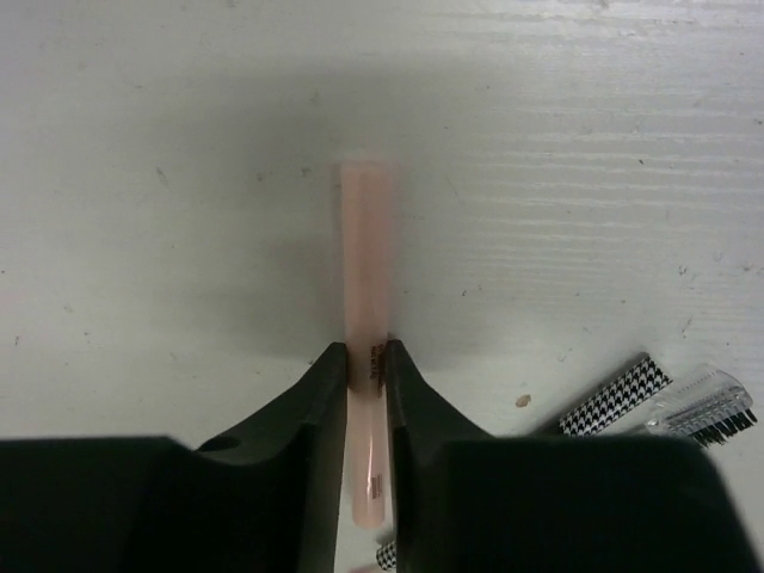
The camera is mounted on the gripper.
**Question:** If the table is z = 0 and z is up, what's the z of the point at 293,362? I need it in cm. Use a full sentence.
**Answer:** The point at 293,362 is 0.0 cm above the table.

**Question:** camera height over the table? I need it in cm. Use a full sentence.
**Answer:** The lens's height over the table is 12.8 cm.

